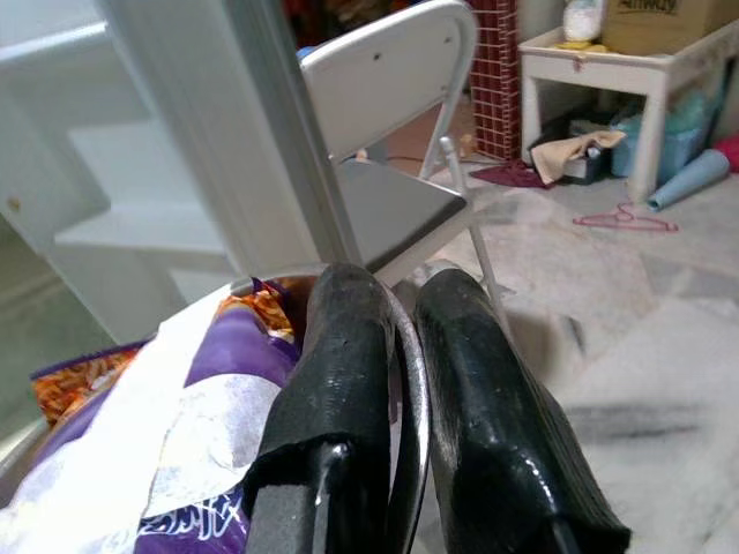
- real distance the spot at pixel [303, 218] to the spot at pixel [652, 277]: 987 millimeters
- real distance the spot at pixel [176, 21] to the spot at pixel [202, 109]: 63 millimeters
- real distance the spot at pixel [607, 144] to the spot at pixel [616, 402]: 821 millimeters
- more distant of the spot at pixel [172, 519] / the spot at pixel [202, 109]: the spot at pixel [202, 109]
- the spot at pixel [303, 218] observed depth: 468 millimeters
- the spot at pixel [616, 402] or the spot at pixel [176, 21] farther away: the spot at pixel [616, 402]
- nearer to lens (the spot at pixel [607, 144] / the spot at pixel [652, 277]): the spot at pixel [652, 277]
